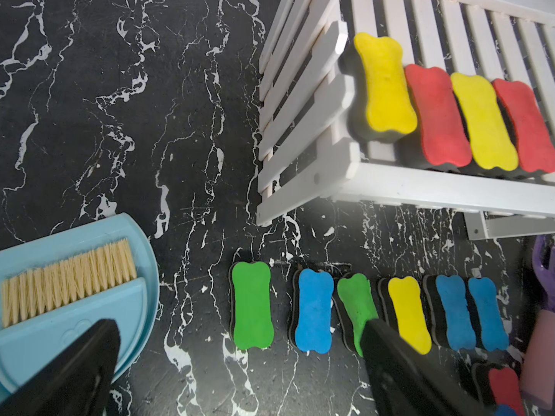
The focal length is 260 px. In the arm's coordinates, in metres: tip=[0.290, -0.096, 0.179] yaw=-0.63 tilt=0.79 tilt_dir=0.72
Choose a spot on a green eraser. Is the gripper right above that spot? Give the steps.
Green eraser: pixel (251, 327)
Where the gripper would land: (204, 295)
Offset right in the image ≈ 0.042 m
Offset up in the image ≈ -0.027 m
Image right, in the arm's axes = (cos(yaw), sin(yaw)) = (cos(-0.63), sin(-0.63)) = (0.808, -0.589)
Image up, in the arm's axes = (-sin(yaw), cos(yaw)) = (0.589, 0.808)
Move = offset right · image right + offset up · image up = 0.042 · (0.808, -0.589) + (-0.027) · (0.589, 0.808) = (0.018, -0.047) m
Target = tip + move = (0.290, -0.096) + (0.018, -0.047) = (0.308, -0.143) m
Distance to move = √(0.018² + (-0.047)²) = 0.050 m
Lined up (within 0.02 m)? 0.050 ≥ 0.02, so no
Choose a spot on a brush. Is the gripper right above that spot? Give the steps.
Brush: pixel (43, 289)
Where the gripper would land: (204, 295)
Offset right in the image ≈ -0.139 m
Offset up in the image ≈ 0.007 m
Image right, in the arm's axes = (cos(yaw), sin(yaw)) = (cos(-0.63), sin(-0.63)) = (0.808, -0.589)
Image up, in the arm's axes = (-sin(yaw), cos(yaw)) = (0.589, 0.808)
Move = offset right · image right + offset up · image up = -0.139 · (0.808, -0.589) + 0.007 · (0.589, 0.808) = (-0.108, 0.088) m
Target = tip + move = (0.290, -0.096) + (-0.108, 0.088) = (0.182, -0.008) m
Distance to move = √((-0.108)² + 0.088²) = 0.139 m
Lined up (within 0.02 m)? 0.139 ≥ 0.02, so no
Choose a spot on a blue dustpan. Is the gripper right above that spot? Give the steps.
Blue dustpan: pixel (5, 263)
Where the gripper would land: (204, 295)
Offset right in the image ≈ -0.175 m
Offset up in the image ≈ 0.027 m
Image right, in the arm's axes = (cos(yaw), sin(yaw)) = (cos(-0.63), sin(-0.63)) = (0.808, -0.589)
Image up, in the arm's axes = (-sin(yaw), cos(yaw)) = (0.589, 0.808)
Move = offset right · image right + offset up · image up = -0.175 · (0.808, -0.589) + 0.027 · (0.589, 0.808) = (-0.125, 0.125) m
Target = tip + move = (0.290, -0.096) + (-0.125, 0.125) = (0.165, 0.029) m
Distance to move = √((-0.125)² + 0.125²) = 0.177 m
Lined up (within 0.02 m)? 0.177 ≥ 0.02, so no
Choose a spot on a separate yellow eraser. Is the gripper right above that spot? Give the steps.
Separate yellow eraser: pixel (494, 151)
Where the gripper would land: (204, 295)
Offset right in the image ≈ 0.172 m
Offset up in the image ≈ 0.090 m
Image right, in the arm's axes = (cos(yaw), sin(yaw)) = (cos(-0.63), sin(-0.63)) = (0.808, -0.589)
Image up, in the arm's axes = (-sin(yaw), cos(yaw)) = (0.589, 0.808)
Move = offset right · image right + offset up · image up = 0.172 · (0.808, -0.589) + 0.090 · (0.589, 0.808) = (0.192, -0.029) m
Target = tip + move = (0.290, -0.096) + (0.192, -0.029) = (0.482, -0.125) m
Distance to move = √(0.192² + (-0.029)²) = 0.194 m
Lined up (within 0.02 m)? 0.194 ≥ 0.02, so no
